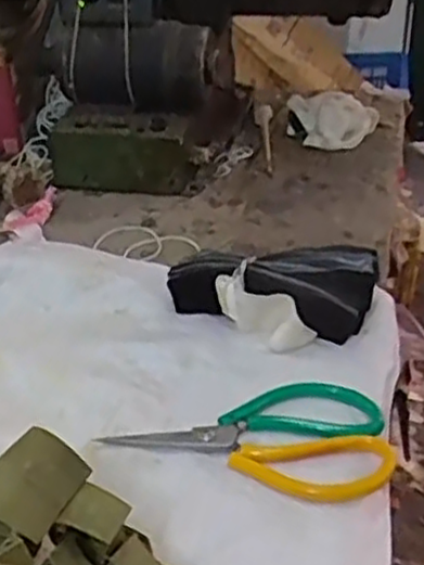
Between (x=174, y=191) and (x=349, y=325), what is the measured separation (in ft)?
0.960

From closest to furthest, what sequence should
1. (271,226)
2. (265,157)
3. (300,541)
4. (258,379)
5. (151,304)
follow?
(300,541) < (258,379) < (151,304) < (271,226) < (265,157)

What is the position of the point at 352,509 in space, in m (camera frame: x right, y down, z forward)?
(0.085, 0.138, 0.484)

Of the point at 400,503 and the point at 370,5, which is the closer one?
the point at 370,5

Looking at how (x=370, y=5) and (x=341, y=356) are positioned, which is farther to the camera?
(x=370, y=5)

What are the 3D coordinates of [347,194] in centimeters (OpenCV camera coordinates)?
(13.7, -9.0, 80.8)

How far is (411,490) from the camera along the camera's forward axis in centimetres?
139.7

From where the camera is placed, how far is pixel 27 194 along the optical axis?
2.662ft

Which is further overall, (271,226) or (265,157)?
(265,157)

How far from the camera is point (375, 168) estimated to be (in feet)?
2.829

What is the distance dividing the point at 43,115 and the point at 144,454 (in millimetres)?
579

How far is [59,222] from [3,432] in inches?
12.56

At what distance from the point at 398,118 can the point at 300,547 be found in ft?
2.109

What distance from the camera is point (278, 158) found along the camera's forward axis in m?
0.890

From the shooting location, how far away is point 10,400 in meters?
0.557

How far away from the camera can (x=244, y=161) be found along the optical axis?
34.70 inches

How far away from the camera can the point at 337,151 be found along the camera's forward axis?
908 mm

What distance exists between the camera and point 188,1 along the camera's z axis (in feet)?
3.086

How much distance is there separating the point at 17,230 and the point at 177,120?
0.203m

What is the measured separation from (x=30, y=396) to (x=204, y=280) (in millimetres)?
170

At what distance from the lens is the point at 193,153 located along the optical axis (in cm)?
85.6

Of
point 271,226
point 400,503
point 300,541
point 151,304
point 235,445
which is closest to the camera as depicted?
point 300,541

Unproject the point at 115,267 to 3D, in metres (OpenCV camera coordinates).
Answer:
(-0.085, -0.013, 0.686)
